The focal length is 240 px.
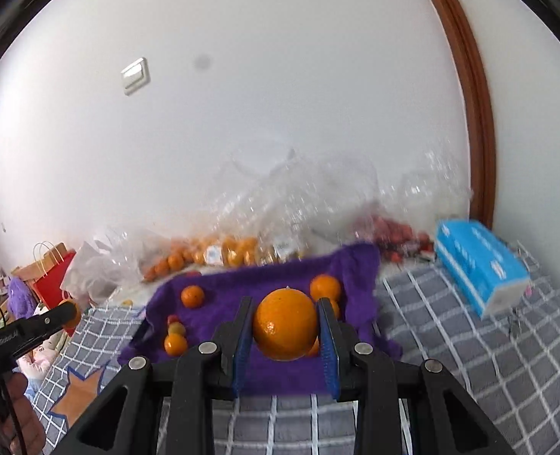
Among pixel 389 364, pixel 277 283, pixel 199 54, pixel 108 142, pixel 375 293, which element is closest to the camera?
pixel 389 364

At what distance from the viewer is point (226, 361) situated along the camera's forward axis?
0.07 meters

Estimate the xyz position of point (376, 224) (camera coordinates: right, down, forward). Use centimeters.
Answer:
(17.5, -0.8, 40.4)

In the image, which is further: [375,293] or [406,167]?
[406,167]

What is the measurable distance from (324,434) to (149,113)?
0.69 meters

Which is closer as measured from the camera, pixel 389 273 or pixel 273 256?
pixel 389 273

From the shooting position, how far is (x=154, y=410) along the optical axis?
0.05 metres

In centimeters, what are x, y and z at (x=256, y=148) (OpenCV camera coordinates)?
(-5.2, -17.2, 49.3)

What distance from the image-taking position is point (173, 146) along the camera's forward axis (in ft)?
1.67

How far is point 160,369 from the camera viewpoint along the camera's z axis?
64 millimetres

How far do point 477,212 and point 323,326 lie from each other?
0.60 metres

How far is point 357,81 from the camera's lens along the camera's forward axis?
0.41m

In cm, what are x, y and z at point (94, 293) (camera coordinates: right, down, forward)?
(-57.4, 19.0, 53.8)

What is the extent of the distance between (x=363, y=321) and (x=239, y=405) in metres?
0.17

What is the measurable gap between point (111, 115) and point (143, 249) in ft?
1.35

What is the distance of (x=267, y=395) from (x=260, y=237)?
31.4 cm

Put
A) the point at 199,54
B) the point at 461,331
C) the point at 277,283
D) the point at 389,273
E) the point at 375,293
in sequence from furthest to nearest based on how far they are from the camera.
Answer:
1. the point at 199,54
2. the point at 277,283
3. the point at 389,273
4. the point at 375,293
5. the point at 461,331

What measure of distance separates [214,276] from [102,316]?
0.986ft

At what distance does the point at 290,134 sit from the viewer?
0.47 m

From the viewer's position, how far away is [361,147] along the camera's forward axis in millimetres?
463

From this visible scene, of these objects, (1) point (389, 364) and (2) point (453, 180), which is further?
(2) point (453, 180)

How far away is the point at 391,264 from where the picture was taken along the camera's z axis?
0.36 m

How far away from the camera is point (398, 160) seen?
0.46 metres
